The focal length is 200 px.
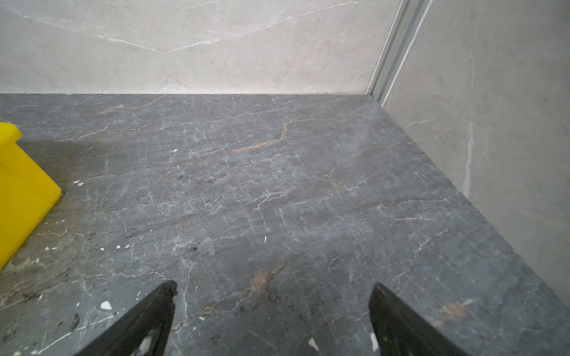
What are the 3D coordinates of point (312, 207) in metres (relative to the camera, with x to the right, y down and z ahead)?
(0.042, 0.033, 0.226)

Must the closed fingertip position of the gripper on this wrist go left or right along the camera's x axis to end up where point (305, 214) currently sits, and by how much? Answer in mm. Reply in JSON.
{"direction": "right", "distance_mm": 34}

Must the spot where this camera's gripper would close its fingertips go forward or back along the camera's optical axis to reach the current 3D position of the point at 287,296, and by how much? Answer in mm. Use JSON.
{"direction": "forward", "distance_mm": 71}

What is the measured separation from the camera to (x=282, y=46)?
38.5cm

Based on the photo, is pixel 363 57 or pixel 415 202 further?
pixel 363 57

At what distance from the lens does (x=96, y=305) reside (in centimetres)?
15.3

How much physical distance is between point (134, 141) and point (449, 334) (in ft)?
1.30

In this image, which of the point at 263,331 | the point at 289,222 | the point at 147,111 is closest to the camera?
the point at 263,331

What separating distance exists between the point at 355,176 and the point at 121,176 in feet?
0.95

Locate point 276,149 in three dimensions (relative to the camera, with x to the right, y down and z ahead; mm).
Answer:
(2, -37, 292)

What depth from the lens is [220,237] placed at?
0.20 metres

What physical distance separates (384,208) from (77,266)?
306mm

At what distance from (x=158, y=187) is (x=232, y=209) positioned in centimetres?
9.2

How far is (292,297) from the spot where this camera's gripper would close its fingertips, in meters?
0.09

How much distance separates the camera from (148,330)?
7.5 cm

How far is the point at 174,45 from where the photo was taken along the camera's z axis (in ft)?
1.18

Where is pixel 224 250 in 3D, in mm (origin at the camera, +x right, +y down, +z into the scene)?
(-47, 65, 188)

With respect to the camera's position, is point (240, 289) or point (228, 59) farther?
point (228, 59)

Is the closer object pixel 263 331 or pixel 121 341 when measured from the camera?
pixel 121 341

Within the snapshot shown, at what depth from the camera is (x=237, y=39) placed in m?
0.37

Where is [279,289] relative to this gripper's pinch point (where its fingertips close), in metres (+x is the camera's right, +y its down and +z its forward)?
(0.005, 0.039, 0.075)

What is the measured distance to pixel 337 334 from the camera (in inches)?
5.94

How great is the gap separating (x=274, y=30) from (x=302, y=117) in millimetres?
162

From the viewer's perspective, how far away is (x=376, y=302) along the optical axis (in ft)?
0.29

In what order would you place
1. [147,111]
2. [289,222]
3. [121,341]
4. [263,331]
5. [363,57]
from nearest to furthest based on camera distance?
[121,341] → [263,331] → [289,222] → [147,111] → [363,57]

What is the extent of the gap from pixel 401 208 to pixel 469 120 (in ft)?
0.62

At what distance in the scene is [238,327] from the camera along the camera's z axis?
150mm
